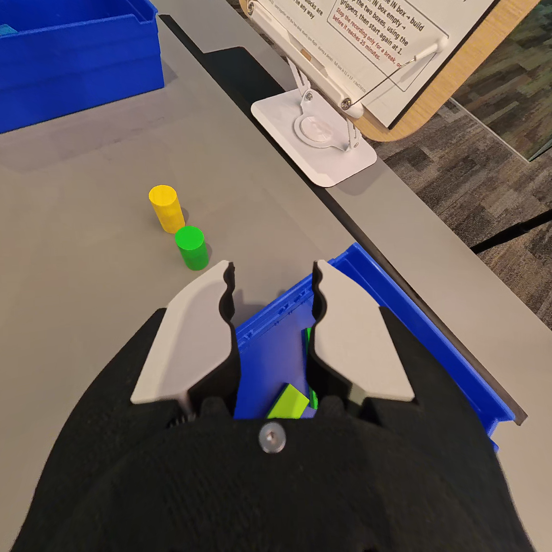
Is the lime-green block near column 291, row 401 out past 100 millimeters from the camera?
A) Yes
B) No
A

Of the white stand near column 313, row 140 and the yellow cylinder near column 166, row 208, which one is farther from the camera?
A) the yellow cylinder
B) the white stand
B

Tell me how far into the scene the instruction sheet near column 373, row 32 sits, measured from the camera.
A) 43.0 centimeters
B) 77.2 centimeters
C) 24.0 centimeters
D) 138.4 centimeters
C

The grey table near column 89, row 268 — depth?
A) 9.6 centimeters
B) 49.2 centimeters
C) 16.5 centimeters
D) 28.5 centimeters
D

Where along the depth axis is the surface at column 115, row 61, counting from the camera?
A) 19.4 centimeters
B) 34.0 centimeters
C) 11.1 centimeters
B

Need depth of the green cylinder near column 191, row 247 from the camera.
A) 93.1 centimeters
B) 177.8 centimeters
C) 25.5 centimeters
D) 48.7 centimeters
C

